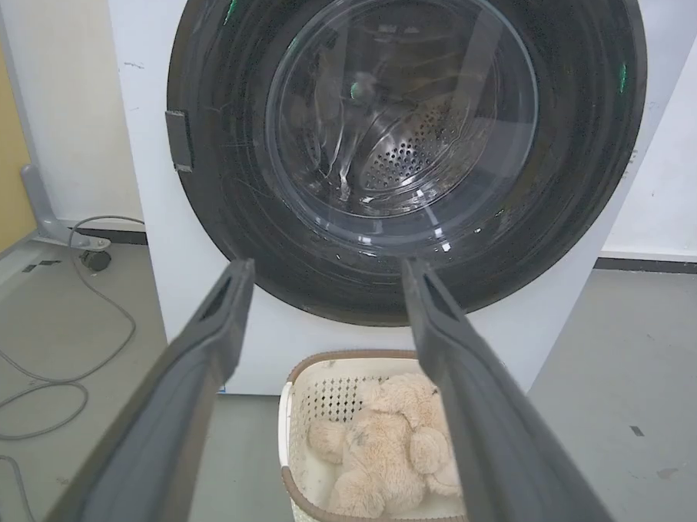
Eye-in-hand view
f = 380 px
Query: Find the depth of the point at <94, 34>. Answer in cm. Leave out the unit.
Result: 78.3
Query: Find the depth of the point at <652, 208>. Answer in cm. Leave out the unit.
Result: 106.9
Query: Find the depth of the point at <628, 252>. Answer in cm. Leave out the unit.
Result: 113.9
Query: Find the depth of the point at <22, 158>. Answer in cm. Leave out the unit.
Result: 86.5
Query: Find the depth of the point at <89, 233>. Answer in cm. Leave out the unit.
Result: 103.5
